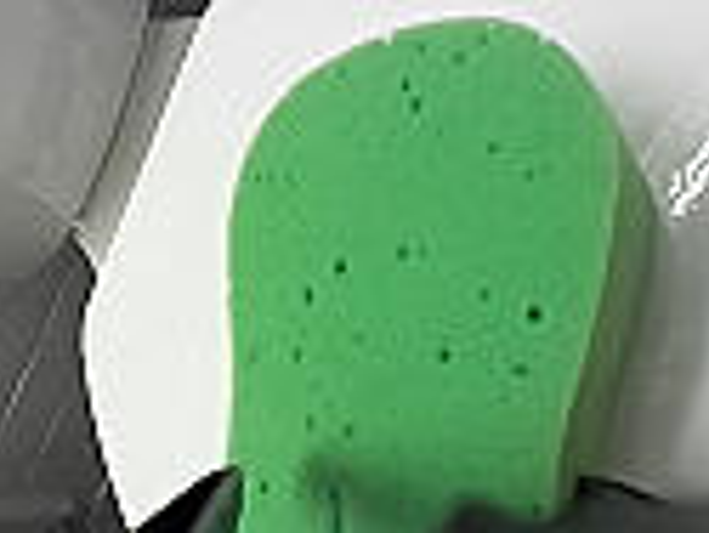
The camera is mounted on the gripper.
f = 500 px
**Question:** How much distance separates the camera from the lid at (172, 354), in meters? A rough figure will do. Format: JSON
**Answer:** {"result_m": 0.27}

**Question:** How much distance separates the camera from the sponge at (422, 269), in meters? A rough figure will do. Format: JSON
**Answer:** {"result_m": 0.12}

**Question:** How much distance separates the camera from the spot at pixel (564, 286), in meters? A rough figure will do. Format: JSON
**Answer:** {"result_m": 0.11}

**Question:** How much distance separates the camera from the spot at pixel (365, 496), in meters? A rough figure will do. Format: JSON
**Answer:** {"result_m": 0.12}

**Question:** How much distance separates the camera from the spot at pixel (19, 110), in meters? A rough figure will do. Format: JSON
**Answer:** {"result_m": 0.35}

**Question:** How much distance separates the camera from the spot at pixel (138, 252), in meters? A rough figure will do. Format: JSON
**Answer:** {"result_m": 0.31}

